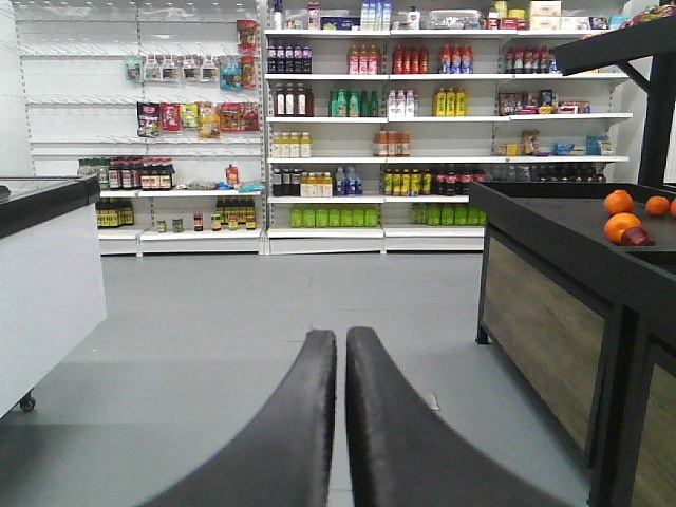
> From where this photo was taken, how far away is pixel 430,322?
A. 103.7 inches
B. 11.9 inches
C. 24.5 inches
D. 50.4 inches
A.
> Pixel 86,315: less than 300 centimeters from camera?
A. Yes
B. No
A.
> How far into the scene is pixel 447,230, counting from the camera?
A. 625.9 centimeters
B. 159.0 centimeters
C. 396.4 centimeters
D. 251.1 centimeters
C.
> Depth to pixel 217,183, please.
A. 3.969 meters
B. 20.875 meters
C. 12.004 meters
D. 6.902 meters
A.
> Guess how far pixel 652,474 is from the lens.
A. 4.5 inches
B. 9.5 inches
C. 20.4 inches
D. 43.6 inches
D.
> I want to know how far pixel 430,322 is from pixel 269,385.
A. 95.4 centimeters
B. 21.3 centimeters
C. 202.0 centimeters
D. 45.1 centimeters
A.
